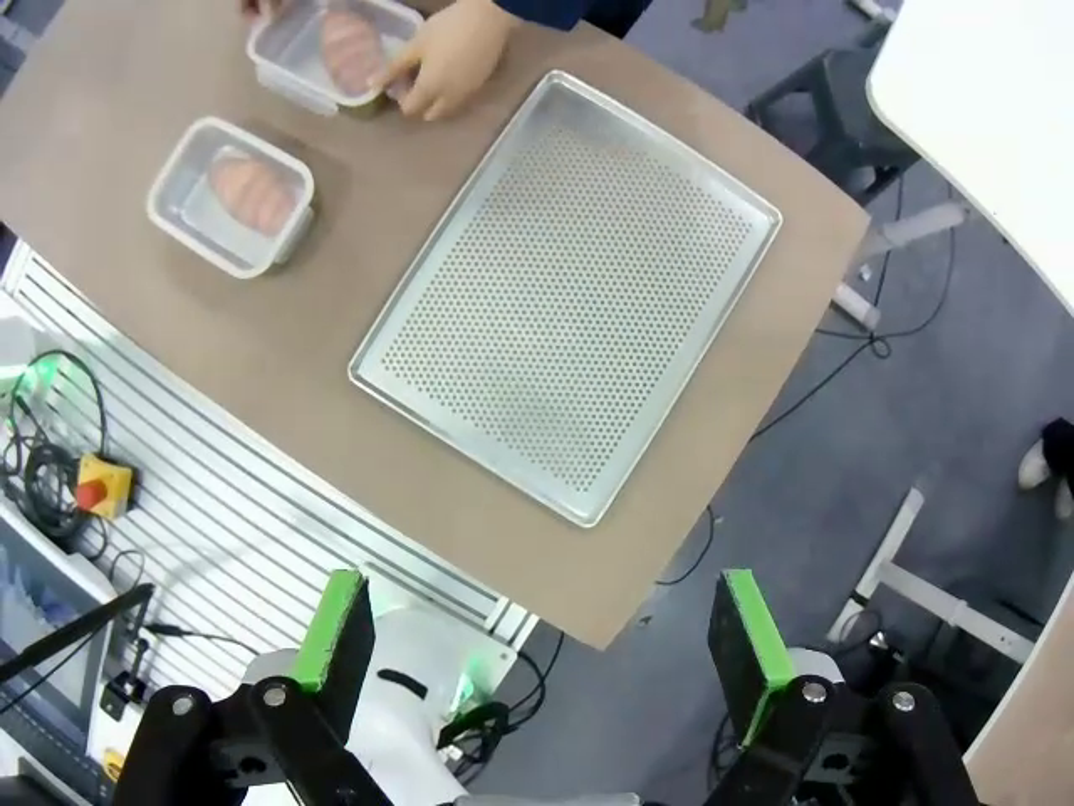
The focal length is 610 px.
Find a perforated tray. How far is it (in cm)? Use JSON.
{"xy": [542, 334], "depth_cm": 62.4}
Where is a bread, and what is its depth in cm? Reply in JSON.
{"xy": [247, 185], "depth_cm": 56.1}
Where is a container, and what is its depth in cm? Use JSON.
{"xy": [185, 205], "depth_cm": 59.6}
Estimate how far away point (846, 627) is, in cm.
155.9
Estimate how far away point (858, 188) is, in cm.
146.0
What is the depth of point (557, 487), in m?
0.63
